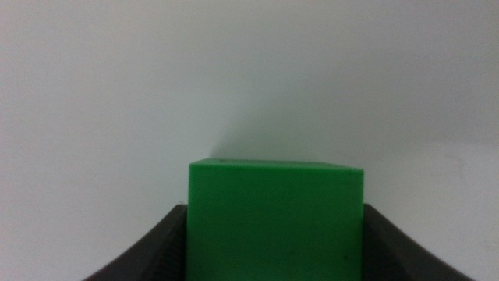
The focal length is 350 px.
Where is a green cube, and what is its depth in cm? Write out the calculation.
Location: (274, 211)
Endpoints: (187, 219), (361, 224)
Apparent size = √((361 - 187)² + (224 - 219)²) = 174 px
Actual size ≈ 5.2 cm
Depth = focal length · actual size / apparent size = 350 · 5.2 / 174 = 10.5 cm
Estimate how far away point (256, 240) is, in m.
0.103
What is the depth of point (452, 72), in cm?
15.6
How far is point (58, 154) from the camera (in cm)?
14.6
